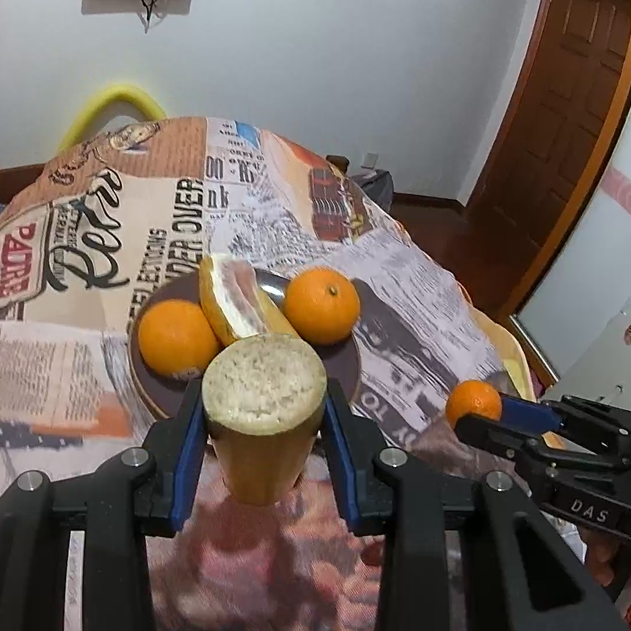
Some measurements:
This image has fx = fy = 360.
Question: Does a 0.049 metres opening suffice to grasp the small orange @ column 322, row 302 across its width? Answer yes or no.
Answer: No.

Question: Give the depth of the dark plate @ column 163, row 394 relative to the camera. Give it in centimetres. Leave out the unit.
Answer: 25.3

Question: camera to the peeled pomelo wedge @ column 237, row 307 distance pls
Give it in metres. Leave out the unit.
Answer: 0.262

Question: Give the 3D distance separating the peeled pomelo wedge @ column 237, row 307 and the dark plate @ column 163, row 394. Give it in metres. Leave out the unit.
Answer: 0.086

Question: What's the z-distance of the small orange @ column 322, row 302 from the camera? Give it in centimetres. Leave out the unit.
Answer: 29.3

